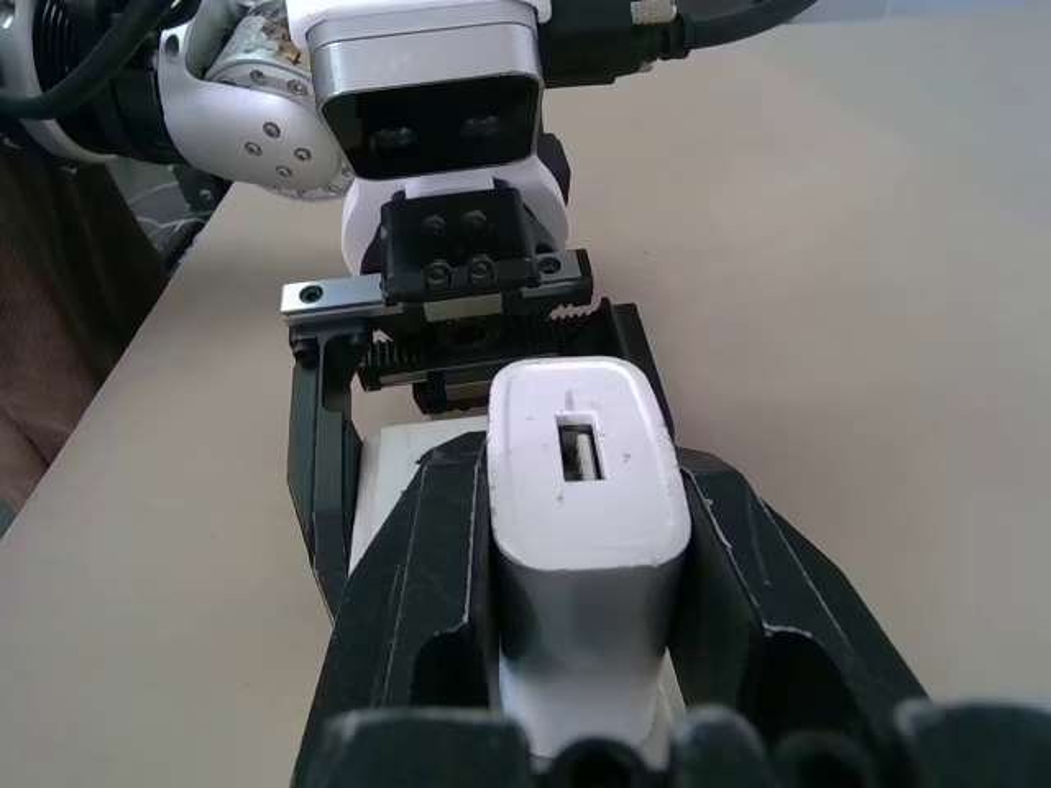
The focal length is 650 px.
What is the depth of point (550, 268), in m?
0.16
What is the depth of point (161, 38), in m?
0.21
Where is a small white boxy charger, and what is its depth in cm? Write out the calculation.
Pixel: (585, 483)
Edges: (499, 560), (683, 549)
Span in pixels = √((683 − 499)² + (560 − 549)²) = 184 px
Real span ≈ 2.0 cm
Distance = focal length × real span / span in pixels = 650 × 2.0 / 184 = 7.1 cm
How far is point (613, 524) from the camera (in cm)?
7.1
